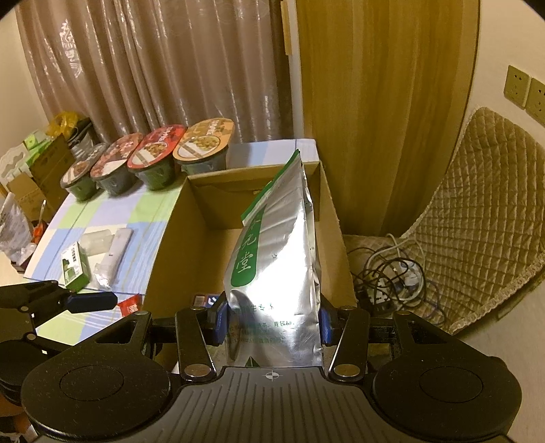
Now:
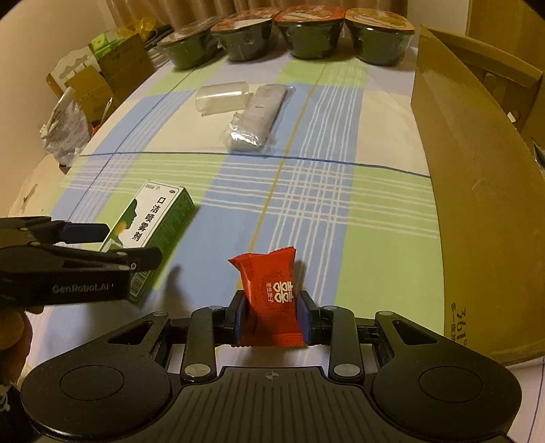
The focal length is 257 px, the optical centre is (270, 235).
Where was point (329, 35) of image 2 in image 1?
[163, 171]
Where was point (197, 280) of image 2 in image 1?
hidden
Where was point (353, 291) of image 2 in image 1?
hidden
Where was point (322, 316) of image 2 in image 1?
on the gripper
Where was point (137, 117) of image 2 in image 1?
[54, 249]
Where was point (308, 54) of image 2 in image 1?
[154, 187]
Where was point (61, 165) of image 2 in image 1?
[12, 262]
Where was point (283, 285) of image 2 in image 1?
hidden
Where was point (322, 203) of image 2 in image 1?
hidden
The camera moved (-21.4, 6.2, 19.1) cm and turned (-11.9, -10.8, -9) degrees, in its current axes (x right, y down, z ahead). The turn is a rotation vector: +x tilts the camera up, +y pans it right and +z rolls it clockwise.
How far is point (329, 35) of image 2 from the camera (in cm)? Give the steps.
Match in image 1: (163, 171)
Lens distortion: too large to triangulate
Depth ≈ 34.3 cm
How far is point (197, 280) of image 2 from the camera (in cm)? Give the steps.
Match in image 1: hidden, so can't triangulate
Depth ≈ 20.9 cm
